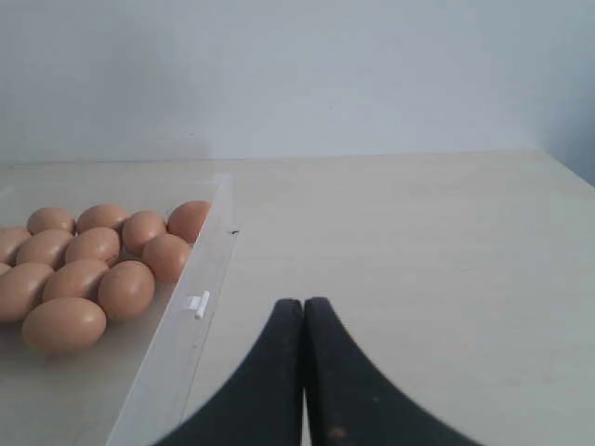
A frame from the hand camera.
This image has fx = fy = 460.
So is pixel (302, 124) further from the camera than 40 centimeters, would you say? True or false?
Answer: true
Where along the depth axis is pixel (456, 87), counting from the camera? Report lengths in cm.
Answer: 64.6 centimeters
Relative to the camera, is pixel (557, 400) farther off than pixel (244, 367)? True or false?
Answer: true
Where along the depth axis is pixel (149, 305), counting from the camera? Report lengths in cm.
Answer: 41.5 centimeters
